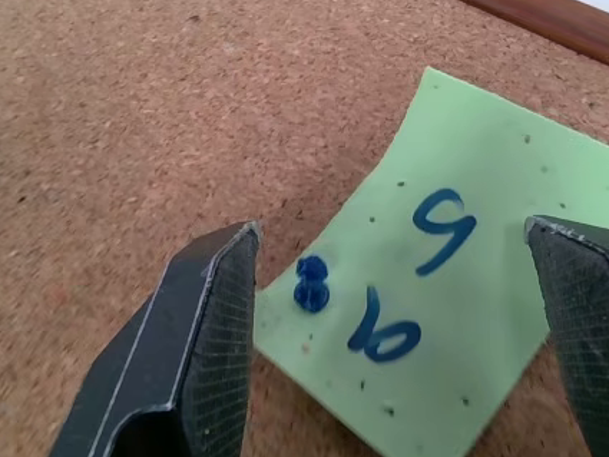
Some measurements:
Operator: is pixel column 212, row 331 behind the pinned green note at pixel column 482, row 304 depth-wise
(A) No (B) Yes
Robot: A
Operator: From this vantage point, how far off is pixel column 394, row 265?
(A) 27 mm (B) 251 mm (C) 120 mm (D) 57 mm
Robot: C
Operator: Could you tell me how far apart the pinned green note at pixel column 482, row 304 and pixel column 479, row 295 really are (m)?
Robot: 0.002 m
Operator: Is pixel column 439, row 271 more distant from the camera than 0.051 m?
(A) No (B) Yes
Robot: B
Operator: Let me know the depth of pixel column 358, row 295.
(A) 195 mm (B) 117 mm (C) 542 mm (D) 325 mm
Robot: B
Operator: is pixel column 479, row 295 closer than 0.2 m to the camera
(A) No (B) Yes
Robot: B
